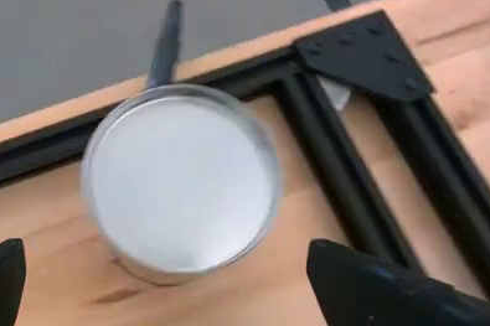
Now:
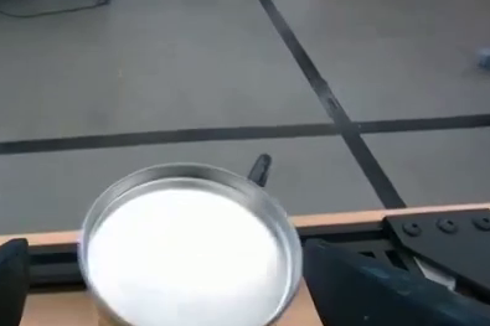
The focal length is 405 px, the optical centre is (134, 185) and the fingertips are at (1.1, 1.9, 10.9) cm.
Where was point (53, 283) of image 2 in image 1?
[15, 175]
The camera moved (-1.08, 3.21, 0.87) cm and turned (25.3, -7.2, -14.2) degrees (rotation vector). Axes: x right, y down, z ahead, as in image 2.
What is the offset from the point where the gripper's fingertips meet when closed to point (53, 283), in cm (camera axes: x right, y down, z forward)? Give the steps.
Same point in image 1: (15, 175)
Lens distortion: small
Without the rotation = (15, 175) rotated by (-25.3, 7.2, 14.2) degrees = (45, 335)
Disparity in y = 335 - 283 = 52 px
Pixels from centre = 335 - 185 = 150 px
Depth = (focal length × move down - pixels from centre × move ahead) / disparity = (405 × 3.21 - 150 × 0.87) / 52 = (1300.05 - 130.5) / 52 = 1169.55 / 52 = 22.5 cm
Right of the camera = (x - centre x) × depth / focal length = (53 - 134) × 22.5 / 405 = -4.5 cm
Down from the camera = (y - centre y) × depth / focal length = (283 - 185) × 22.5 / 405 = 5.4 cm
From the fingertips = (right, down, depth) - fingertips = (-4.5, 5.4, 22.5) - (1.1, 1.9, 10.9) = (-5.6, 3.5, 11.6) cm
Is that point where the fingertips would close? no
